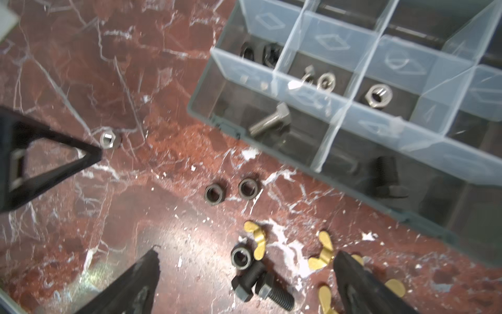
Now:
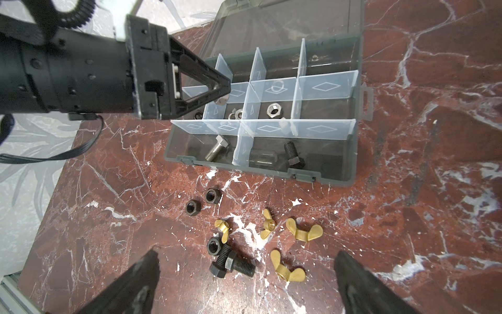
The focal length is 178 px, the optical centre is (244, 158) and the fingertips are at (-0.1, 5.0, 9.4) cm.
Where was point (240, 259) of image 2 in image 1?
[277, 286]
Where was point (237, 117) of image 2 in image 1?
[319, 85]
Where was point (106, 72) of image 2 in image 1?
out of view
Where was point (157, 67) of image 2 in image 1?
out of view
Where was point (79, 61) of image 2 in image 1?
out of view
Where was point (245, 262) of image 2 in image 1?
[284, 292]
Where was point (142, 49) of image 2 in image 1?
out of view
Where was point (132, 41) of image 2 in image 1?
out of view
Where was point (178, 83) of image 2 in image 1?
out of view
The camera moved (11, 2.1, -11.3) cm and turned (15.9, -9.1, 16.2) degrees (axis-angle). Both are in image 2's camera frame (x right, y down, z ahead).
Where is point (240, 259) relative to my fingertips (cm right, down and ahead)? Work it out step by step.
Same point in image 1: (277, 286)
Lens distortion: small
Corrected for the turn = (277, 286) rotated by (-15.9, 9.1, -16.2) degrees = (380, 370)
Shift in x = 380 - 240 = 140 px
Pixels from centre = 380 - 244 = 136 px
Depth = (focal length * move right - pixels from centre * move ahead) / shift = (178 * 11 - 136 * (-11.3)) / 140 = (1958 - (-1536.8)) / 140 = 3494.8 / 140 = 25.0 cm
Right of the camera ~ -0.6 cm
Down from the camera ~ 13.3 cm
Offset = (right, down, depth) - fingertips = (-0.6, 13.3, 25.0) - (-0.1, 5.0, 9.4) = (-0.5, 8.3, 15.6) cm
Between the fingers? no
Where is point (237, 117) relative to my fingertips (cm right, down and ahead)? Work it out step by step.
Same point in image 1: (319, 85)
Lens distortion: small
Corrected for the turn = (319, 85) rotated by (-15.9, 9.1, -16.2) degrees = (329, 113)
Shift in x = 329 - 237 = 92 px
Pixels from centre = 329 - 244 = 85 px
Depth = (focal length * move right - pixels from centre * move ahead) / shift = (178 * 11 - 85 * (-11.3)) / 92 = (1958 - (-960.5)) / 92 = 2918.5 / 92 = 31.7 cm
Right of the camera ~ -1.3 cm
Down from the camera ~ -6.8 cm
Offset = (right, down, depth) - fingertips = (-1.3, -6.8, 31.7) - (-0.1, 5.0, 9.4) = (-1.2, -11.8, 22.3) cm
Between the fingers? no
